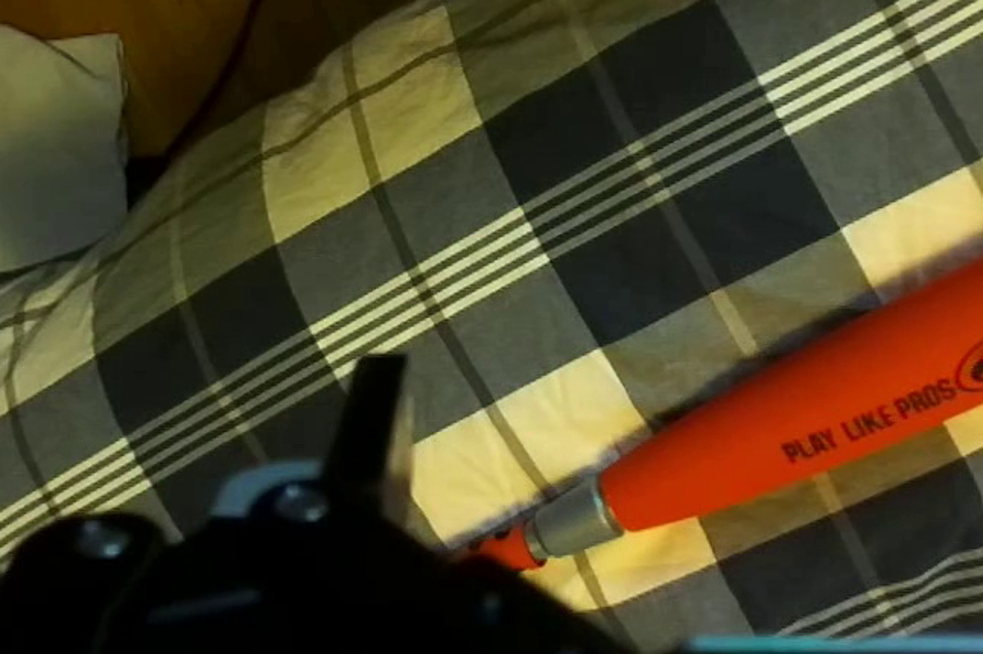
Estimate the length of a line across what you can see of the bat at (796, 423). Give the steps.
True size ≈ 6.7 cm
Opposite edges: (768, 363), (819, 473)
Size in pixels = sqrt((819 - 768)^2 + (473 - 363)^2) = 121 px
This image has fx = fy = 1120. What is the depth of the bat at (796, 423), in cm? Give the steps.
Depth = focal length * true size / size in pixels = 1120 * 6.7 / 121 = 62.0 cm
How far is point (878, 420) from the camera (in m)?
0.606
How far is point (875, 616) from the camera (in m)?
0.677
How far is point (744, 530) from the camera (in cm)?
67.8
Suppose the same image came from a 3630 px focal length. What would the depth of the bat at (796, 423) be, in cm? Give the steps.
Depth = focal length * true size / size in pixels = 3630 * 6.7 / 121 = 201.0 cm
